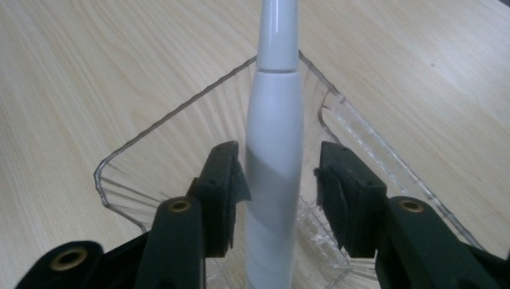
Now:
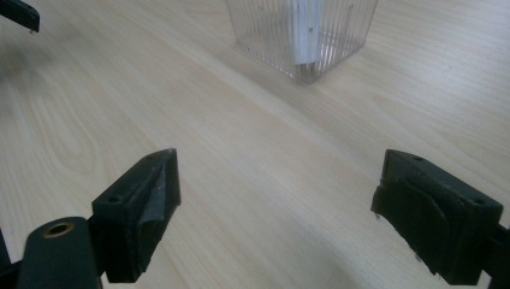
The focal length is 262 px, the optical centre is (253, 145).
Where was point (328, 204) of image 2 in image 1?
out of view
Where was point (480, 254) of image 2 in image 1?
on the gripper
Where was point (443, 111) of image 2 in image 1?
out of view
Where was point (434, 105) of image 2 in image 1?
out of view
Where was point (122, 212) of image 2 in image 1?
on the gripper
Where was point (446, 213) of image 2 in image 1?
on the gripper
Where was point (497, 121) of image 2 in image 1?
out of view
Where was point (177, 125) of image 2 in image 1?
out of view
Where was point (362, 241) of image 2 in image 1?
out of view
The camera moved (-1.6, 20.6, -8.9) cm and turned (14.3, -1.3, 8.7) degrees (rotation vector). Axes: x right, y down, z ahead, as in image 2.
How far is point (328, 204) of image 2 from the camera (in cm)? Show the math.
In image 1: out of view, so can't triangulate
Depth ≈ 15.9 cm
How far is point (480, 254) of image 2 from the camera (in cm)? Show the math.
In image 1: it moves with the camera, so can't triangulate
Depth ≈ 6.6 cm
